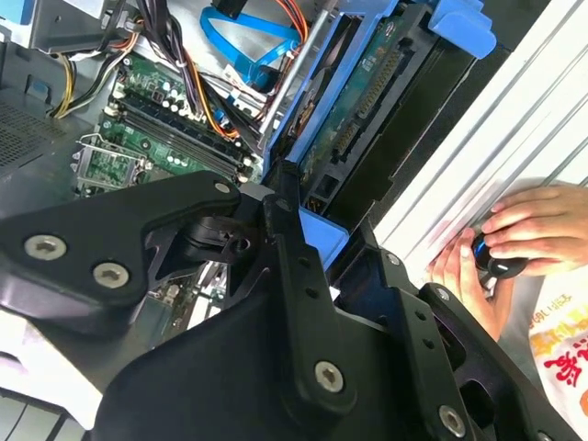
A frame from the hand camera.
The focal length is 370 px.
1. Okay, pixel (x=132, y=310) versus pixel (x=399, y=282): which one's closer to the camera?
Pixel (x=132, y=310), I think.
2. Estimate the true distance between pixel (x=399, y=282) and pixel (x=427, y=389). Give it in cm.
Close to 4.6 cm.
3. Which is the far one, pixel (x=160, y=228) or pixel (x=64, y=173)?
That would be pixel (x=64, y=173).
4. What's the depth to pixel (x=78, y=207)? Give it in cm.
Roughly 7.5 cm from the viewpoint.
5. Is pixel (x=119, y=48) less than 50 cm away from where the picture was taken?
yep
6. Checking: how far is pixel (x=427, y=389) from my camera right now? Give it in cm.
Maybe 7.0 cm.
